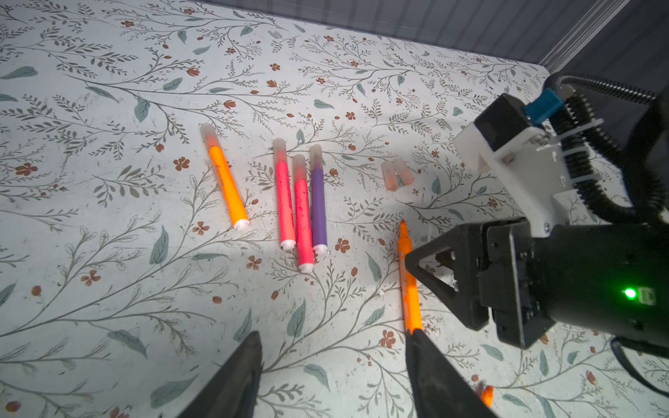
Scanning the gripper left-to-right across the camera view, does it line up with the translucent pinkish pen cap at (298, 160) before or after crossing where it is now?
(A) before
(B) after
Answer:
A
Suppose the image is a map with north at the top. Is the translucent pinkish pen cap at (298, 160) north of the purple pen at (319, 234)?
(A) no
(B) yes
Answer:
B
